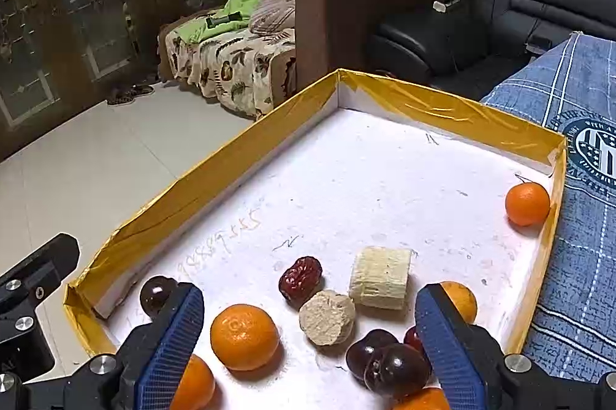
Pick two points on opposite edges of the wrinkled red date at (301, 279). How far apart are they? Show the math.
True size ≈ 3.0 cm
Edge pixels: (284, 297), (319, 262)
Size in pixels = √((319 − 284)² + (297 − 262)²) = 49 px
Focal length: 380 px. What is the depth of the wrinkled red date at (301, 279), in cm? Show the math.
Depth = focal length × true size ÷ size in pixels = 380 × 3.0 ÷ 49 = 23.3 cm
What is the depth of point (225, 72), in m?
1.840
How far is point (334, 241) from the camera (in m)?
0.256
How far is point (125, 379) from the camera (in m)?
0.070
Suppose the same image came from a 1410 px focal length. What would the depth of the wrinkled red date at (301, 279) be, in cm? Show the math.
Depth = focal length × true size ÷ size in pixels = 1410 × 3.0 ÷ 49 = 86.3 cm
